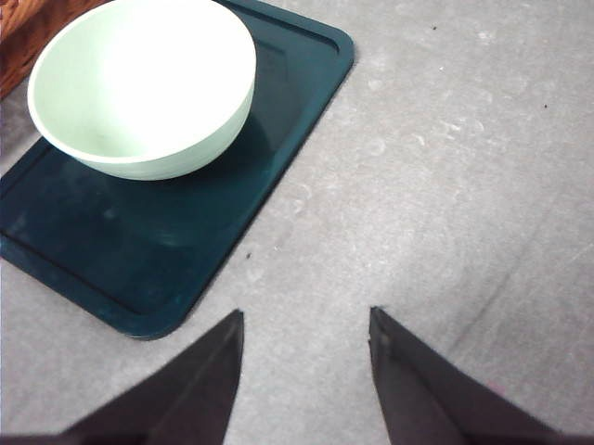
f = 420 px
Prompt: does the camera sit more than 17 cm from point (313, 130)
A: No
B: Yes
Response: B

Prompt: What's the depth of point (367, 136) in this frame?
A: 56.0 cm
B: 8.4 cm
C: 15.9 cm
D: 29.8 cm
Response: D

Prompt: how far away is point (277, 54) from point (313, 130)
A: 7.6 cm
B: 12.0 cm
Response: A

Prompt: Could you estimate how far point (393, 146) is from the camera?
A: 56.6 cm
B: 29.4 cm
C: 15.2 cm
Response: B

